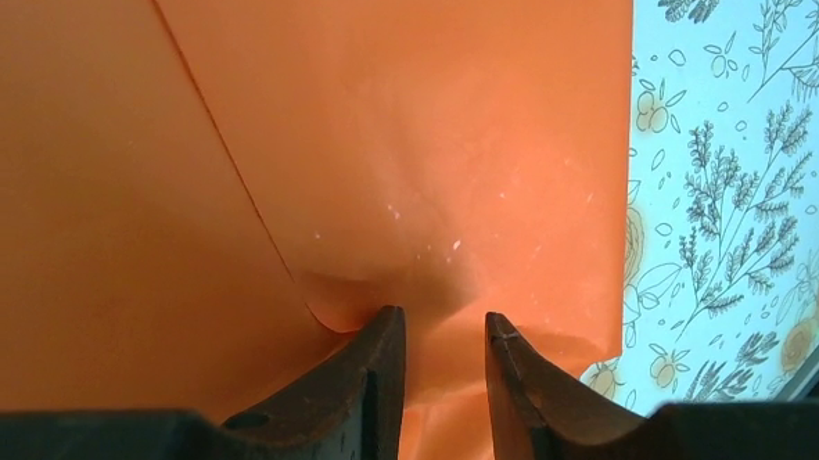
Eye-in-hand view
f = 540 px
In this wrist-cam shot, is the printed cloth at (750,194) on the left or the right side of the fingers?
I'd say right.

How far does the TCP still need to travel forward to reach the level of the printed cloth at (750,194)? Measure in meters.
Something like 0.088 meters.

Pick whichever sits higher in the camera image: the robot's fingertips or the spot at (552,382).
In the camera image, the robot's fingertips appear higher than the spot at (552,382).

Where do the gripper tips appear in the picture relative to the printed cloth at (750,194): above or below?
In the picture, the gripper tips are below the printed cloth at (750,194).

